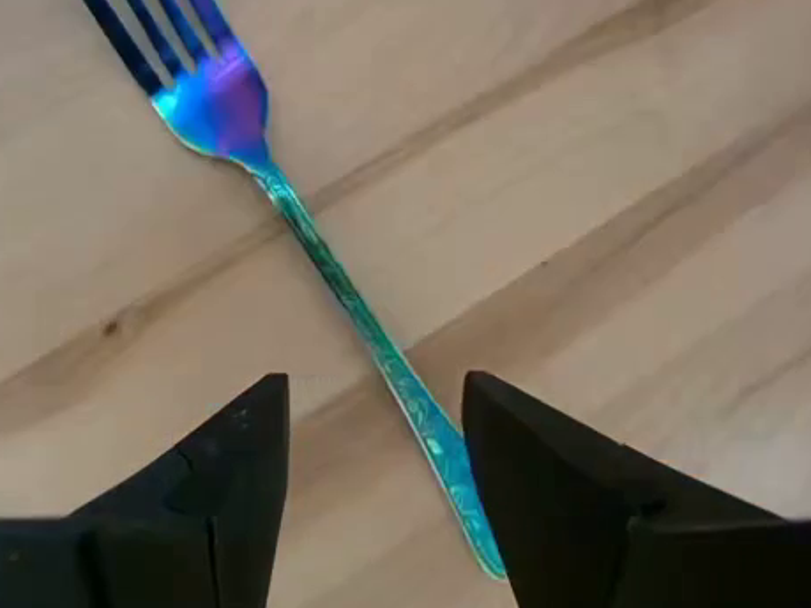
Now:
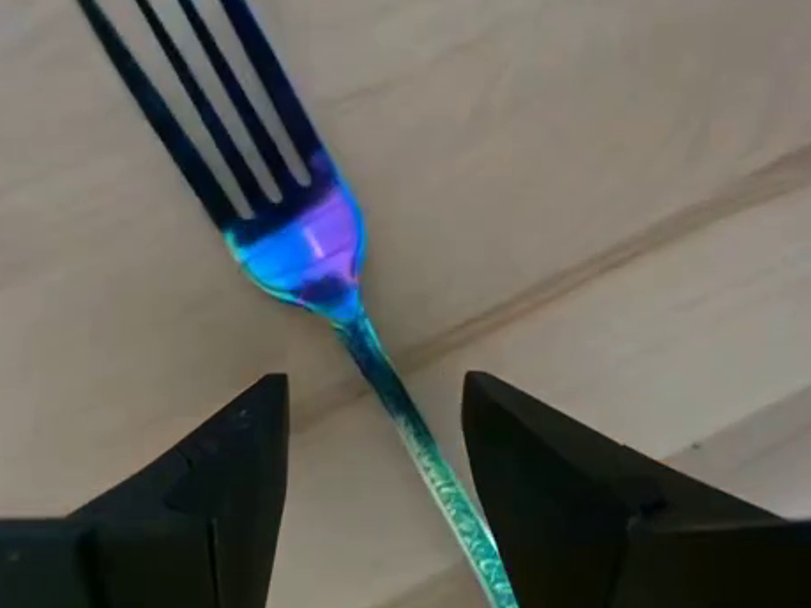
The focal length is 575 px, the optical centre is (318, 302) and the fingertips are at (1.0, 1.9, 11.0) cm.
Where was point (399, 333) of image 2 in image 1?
[306, 180]
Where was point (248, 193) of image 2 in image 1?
[172, 68]
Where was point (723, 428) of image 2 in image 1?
[562, 248]
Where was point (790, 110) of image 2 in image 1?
out of view
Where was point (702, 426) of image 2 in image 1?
[545, 246]
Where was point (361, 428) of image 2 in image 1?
[279, 265]
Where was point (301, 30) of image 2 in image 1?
out of view
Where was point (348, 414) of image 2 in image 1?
[267, 252]
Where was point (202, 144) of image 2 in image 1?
[132, 28]
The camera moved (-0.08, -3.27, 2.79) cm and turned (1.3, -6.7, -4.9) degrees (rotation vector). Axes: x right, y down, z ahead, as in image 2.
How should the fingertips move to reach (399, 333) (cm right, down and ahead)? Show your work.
Same point in image 1: (306, 180)
Lens distortion: small
Corrected for the turn = (306, 180) rotated by (-1.3, 6.7, 4.9) degrees = (383, 195)
Disparity in y = 195 − 333 = -138 px
Pixels from centre = 195 − 302 = -107 px
Depth = (focal length × move down − pixels from centre × move ahead) / disparity = (575 × (-3.27) − (-107) × 2.79) / (-138) = (-1880.25 − (-298.53)) / (-138) = -1581.72 / (-138) = 11.5 cm
Right of the camera = (x − centre x) × depth / focal length = (399 − 318) × 11.5 / 575 = 1.6 cm
Down from the camera = (y − centre y) × depth / focal length = (333 − 302) × 11.5 / 575 = 0.6 cm
Offset = (right, down, depth) − fingertips = (1.6, 0.6, 11.5) − (1.0, 1.9, 11.0) = (0.6, -1.3, 0.5) cm
Between the fingers? maybe
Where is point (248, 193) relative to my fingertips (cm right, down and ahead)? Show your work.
Same point in image 1: (172, 68)
Lens distortion: small
Corrected for the turn = (172, 68) rotated by (-1.3, 6.7, 4.9) degrees = (262, 79)
Disparity in y = 79 − 193 = -114 px
Pixels from centre = 79 − 302 = -223 px
Depth = (focal length × move down − pixels from centre × move ahead) / disparity = (575 × (-3.27) − (-223) × 2.79) / (-114) = (-1880.25 − (-622.17)) / (-114) = -1258.08 / (-114) = 11.0 cm
Right of the camera = (x − centre x) × depth / focal length = (248 − 318) × 11.0 / 575 = -1.3 cm
Down from the camera = (y − centre y) × depth / focal length = (193 − 302) × 11.0 / 575 = -2.1 cm
Offset = (right, down, depth) − fingertips = (-1.3, -2.1, 11.0) − (1.0, 1.9, 11.0) = (-2.3, -4.0, 0.0) cm
Between the fingers? no
